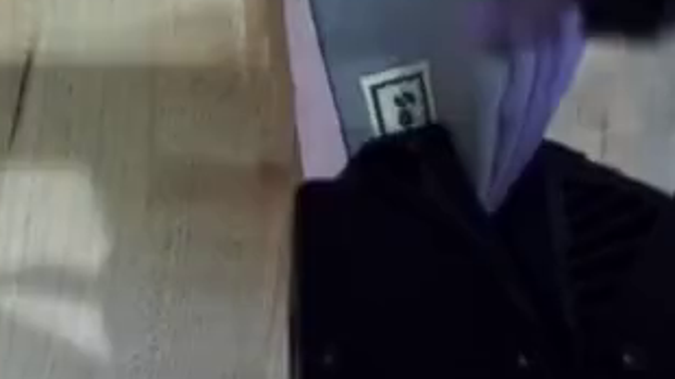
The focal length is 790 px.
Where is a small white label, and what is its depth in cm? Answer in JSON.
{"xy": [395, 99], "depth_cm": 19.8}
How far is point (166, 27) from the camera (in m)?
0.27
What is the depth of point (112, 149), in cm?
25.7
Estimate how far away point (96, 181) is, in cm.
25.5
